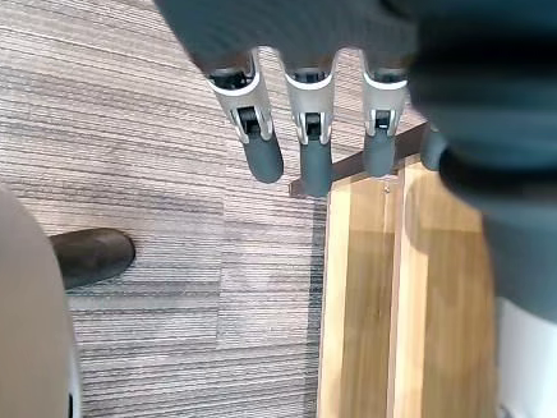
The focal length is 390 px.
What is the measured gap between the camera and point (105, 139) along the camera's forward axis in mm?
524

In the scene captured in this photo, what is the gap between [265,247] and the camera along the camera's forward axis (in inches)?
22.56

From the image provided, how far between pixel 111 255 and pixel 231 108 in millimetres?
403

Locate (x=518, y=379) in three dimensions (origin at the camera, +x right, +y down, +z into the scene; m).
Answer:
(0.045, 0.032, 0.065)

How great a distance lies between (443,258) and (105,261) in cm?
38.5

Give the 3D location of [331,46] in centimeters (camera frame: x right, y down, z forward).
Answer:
(1.0, -3.0, 7.5)

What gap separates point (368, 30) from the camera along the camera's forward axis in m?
0.07

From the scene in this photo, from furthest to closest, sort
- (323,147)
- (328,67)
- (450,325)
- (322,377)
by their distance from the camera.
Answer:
1. (322,377)
2. (450,325)
3. (323,147)
4. (328,67)

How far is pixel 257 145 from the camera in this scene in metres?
0.16

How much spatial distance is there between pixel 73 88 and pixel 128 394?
1.267 ft

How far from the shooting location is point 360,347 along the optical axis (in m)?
0.49

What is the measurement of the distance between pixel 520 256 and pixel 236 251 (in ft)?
1.69

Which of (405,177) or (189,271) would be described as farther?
(189,271)

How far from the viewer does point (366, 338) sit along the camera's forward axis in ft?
1.61

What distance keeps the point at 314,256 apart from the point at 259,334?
0.472ft

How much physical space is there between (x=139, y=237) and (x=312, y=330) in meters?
0.28

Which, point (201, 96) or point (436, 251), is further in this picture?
point (201, 96)

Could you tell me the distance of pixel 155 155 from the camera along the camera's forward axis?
21.20 inches

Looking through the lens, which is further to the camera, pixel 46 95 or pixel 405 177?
pixel 46 95

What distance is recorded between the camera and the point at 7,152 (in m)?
0.49

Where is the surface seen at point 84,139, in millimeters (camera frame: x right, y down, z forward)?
(-232, -82, 518)

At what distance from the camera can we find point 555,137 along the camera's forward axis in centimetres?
4.7

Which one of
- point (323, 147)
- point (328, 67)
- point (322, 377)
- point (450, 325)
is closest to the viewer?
point (328, 67)
